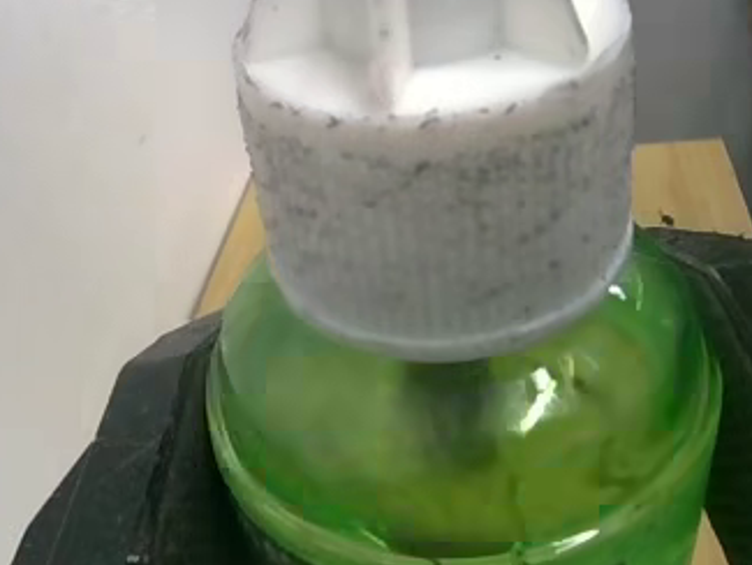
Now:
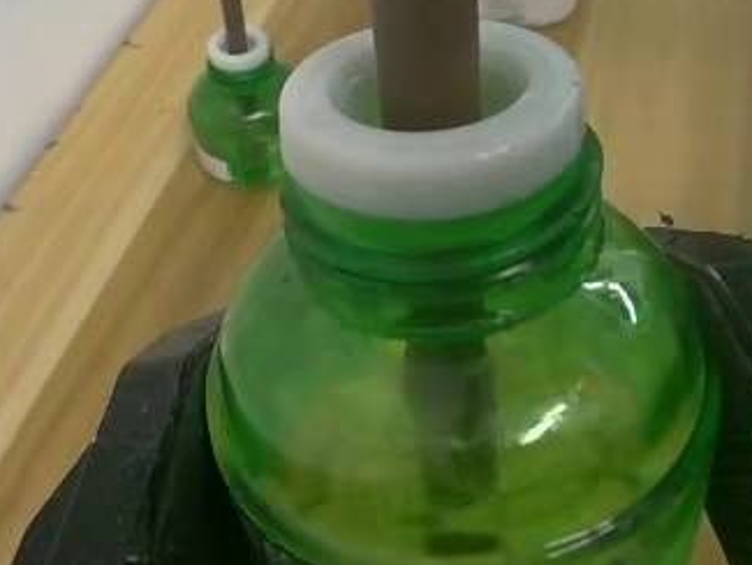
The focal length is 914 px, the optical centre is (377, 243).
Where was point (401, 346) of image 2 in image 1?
moved
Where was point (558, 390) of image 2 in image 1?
moved
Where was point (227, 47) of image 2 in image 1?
out of view
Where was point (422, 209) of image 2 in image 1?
moved
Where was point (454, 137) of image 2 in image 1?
moved
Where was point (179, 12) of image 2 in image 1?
hidden
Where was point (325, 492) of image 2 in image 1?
moved
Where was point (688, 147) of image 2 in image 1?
hidden
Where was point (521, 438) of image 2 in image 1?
moved
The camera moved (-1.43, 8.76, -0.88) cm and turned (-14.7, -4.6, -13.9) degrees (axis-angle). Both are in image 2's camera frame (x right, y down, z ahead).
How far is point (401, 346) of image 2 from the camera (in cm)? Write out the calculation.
Match in image 1: it moved, so can't triangulate
Estimated depth ≈ 6.8 cm
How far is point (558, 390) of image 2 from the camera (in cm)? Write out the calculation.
Match in image 1: it moved, so can't triangulate
Estimated depth ≈ 6.8 cm
